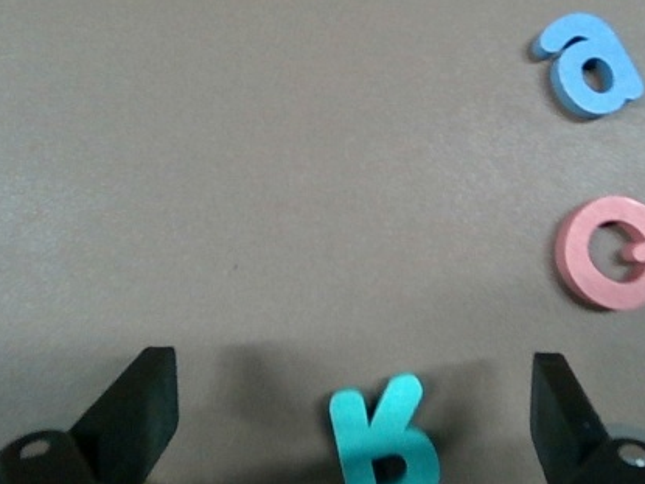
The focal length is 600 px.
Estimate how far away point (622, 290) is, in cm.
17.1
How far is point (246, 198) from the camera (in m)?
0.175
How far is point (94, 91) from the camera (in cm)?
17.7
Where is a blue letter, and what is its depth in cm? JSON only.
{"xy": [366, 442], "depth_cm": 15.9}
